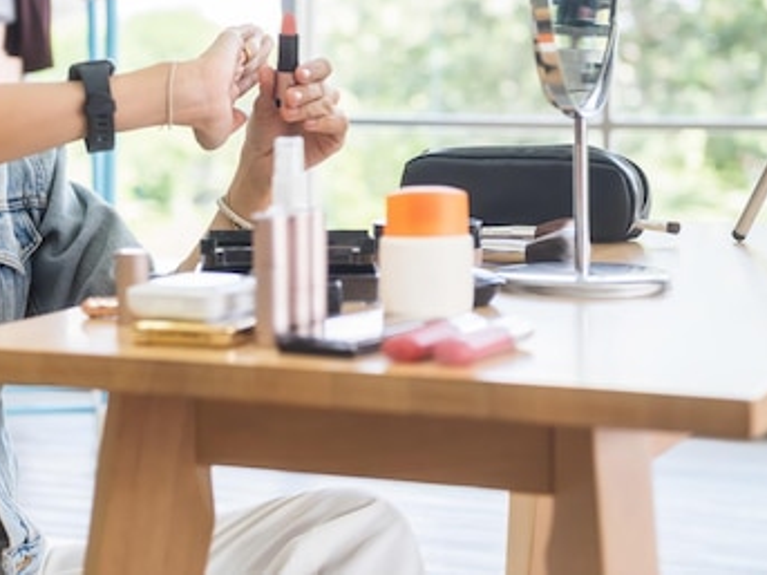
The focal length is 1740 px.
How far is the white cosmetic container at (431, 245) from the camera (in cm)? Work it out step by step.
Endpoints: (425, 187), (425, 320)
True span ~ 8.2 cm
Apparent span = 320 - 187 = 133 px
Distance = focal length * true span / apparent span = 1740 * 8.2 / 133 = 107.3 cm
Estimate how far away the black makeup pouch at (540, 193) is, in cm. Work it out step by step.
Endpoints: (406, 165), (650, 203)
True span ~ 25.5 cm
Apparent span = sqrt((650 - 406)**2 + (203 - 165)**2) = 247 px
Distance = focal length * true span / apparent span = 1740 * 25.5 / 247 = 179.6 cm
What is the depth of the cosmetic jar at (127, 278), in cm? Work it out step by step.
Endpoints: (128, 247), (128, 323)
True span ~ 4.8 cm
Apparent span = 323 - 247 = 76 px
Distance = focal length * true span / apparent span = 1740 * 4.8 / 76 = 109.9 cm
